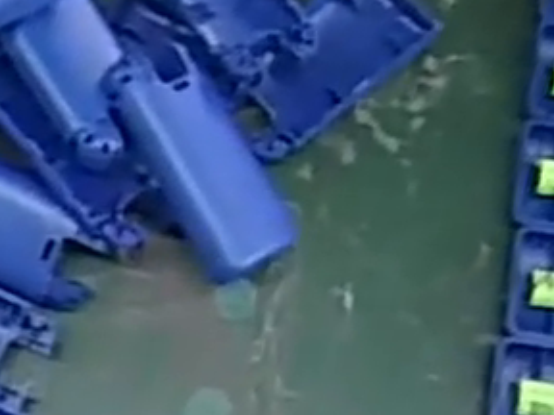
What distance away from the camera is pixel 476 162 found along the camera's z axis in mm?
505

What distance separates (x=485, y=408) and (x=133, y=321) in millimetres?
138

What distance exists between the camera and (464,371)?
1.557 feet

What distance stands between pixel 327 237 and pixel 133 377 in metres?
0.094

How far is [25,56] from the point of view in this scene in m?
0.463

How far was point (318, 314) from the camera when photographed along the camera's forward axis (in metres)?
0.479

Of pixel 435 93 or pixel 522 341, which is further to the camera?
pixel 435 93

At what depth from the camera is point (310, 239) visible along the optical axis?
0.489 metres

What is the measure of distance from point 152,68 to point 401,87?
0.112m

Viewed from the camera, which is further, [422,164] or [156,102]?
[422,164]

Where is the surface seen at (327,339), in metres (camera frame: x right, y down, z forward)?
(0.020, 0.051, 0.475)

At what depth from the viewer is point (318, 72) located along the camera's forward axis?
50.0 centimetres

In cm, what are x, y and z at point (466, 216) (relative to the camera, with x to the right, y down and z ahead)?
(7.6, 0.3, 49.7)

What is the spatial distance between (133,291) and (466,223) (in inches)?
5.33

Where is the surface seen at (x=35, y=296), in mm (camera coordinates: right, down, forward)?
(-92, 34, 465)

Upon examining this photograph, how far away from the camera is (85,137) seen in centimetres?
45.5

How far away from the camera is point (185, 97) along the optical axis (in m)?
0.464

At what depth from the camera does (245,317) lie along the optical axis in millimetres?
475

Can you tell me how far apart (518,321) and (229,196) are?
0.393 ft
